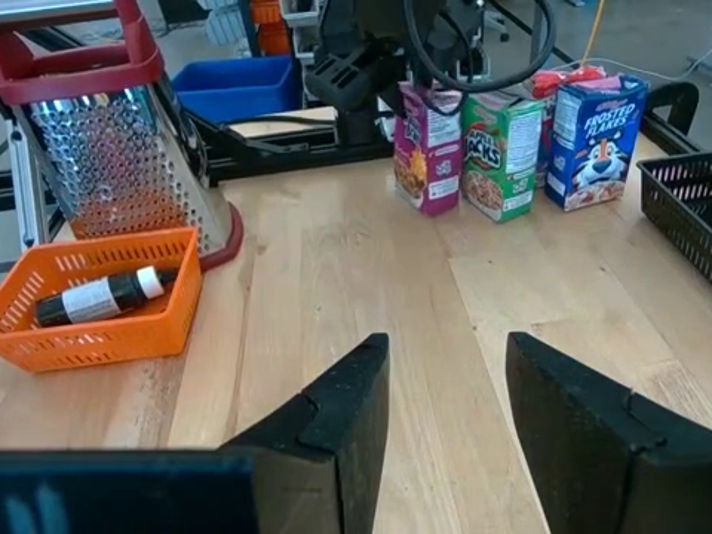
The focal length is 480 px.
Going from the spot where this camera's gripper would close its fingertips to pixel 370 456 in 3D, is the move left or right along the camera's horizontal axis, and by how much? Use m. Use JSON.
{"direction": "left", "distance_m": 0.018}

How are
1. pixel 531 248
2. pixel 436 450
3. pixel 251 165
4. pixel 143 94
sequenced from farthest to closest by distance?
pixel 251 165
pixel 531 248
pixel 143 94
pixel 436 450

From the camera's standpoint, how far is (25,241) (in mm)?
548

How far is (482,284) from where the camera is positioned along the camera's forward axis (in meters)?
0.421

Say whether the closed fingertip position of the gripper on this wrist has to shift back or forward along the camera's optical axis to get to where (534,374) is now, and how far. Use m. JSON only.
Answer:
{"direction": "back", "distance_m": 0.024}

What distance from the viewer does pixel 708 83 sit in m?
2.598

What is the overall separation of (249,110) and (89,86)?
1.913 meters

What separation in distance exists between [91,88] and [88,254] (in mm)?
148

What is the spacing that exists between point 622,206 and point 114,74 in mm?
482

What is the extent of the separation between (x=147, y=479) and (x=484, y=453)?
0.305 meters

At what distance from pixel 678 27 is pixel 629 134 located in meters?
3.759

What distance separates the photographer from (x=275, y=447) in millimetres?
59

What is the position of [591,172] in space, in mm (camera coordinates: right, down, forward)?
(236, -94, 459)

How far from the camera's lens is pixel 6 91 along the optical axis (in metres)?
0.378

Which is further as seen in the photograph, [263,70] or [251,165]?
[263,70]

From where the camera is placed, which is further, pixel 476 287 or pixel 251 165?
pixel 251 165

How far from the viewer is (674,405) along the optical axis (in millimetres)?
306

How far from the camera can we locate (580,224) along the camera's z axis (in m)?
0.465

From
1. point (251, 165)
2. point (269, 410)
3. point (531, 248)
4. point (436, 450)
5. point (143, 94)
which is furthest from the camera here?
point (251, 165)

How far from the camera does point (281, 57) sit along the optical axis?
227.4cm

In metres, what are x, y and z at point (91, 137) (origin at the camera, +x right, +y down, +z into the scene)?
(-0.215, -0.106, 0.412)

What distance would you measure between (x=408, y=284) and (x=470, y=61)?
20.1 centimetres

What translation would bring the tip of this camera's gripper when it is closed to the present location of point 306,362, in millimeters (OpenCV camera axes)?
(-59, 56, 274)

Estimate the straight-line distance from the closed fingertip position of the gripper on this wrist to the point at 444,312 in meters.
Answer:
0.300

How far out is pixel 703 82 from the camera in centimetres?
261.2

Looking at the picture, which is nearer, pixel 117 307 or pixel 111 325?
pixel 111 325

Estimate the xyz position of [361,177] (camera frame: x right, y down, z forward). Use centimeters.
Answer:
(0.8, -11.0, 58.9)
